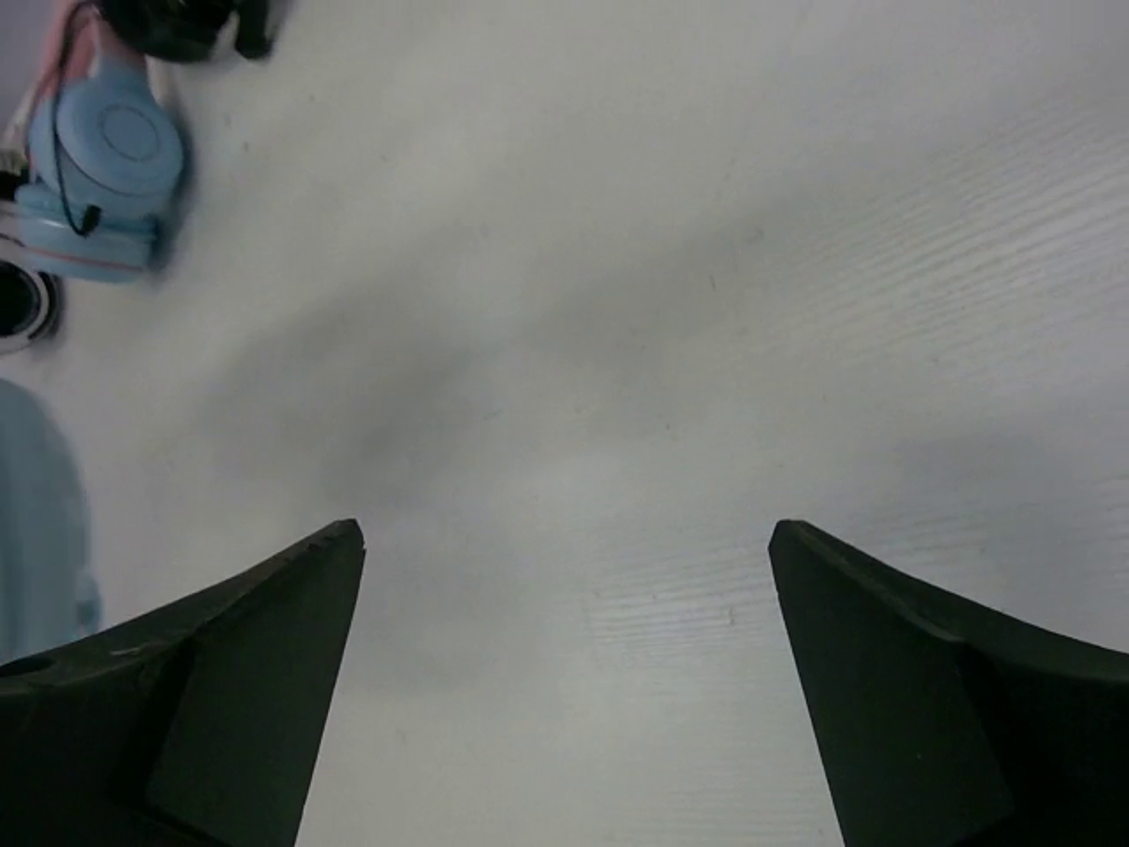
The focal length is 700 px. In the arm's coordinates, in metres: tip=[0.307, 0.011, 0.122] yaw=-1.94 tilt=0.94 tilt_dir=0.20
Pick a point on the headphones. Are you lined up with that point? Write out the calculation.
Headphones: at (103, 145)
Spot straight below the gripper: (779, 462)
Error right in the picture ~ -0.393 m
Error up in the picture ~ 0.170 m
Picture right, in the arm's axes = (cos(yaw), sin(yaw)) = (cos(-1.94), sin(-1.94)) = (-0.361, -0.933)
Picture up, in the arm's axes = (-sin(yaw), cos(yaw)) = (0.933, -0.361)
Move = error right * picture right + error up * picture up = -0.393 * (-0.361, -0.933) + 0.170 * (0.933, -0.361) = (0.300, 0.305) m
Target = tip + move = (0.307, 0.011) + (0.300, 0.305) = (0.607, 0.316) m
Distance to move = sqrt(0.300**2 + 0.305**2) = 0.428 m
Lined up (within 0.02 m)? 0.428 >= 0.02, so no
